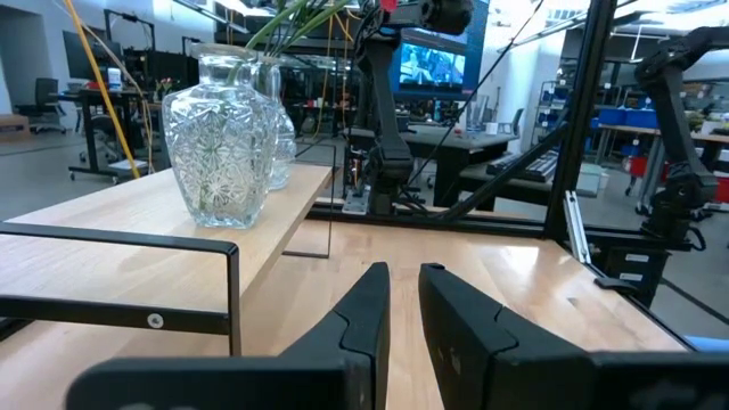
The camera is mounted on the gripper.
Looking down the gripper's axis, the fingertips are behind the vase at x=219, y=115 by 154 mm.
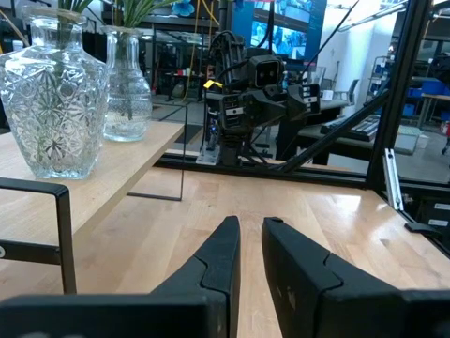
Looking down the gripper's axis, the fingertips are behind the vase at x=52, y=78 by 125 mm.
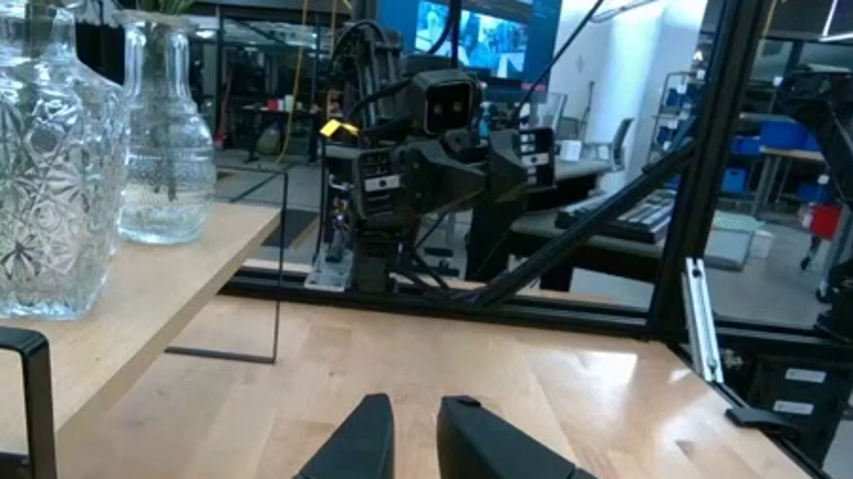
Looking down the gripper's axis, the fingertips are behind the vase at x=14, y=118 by 125 mm.
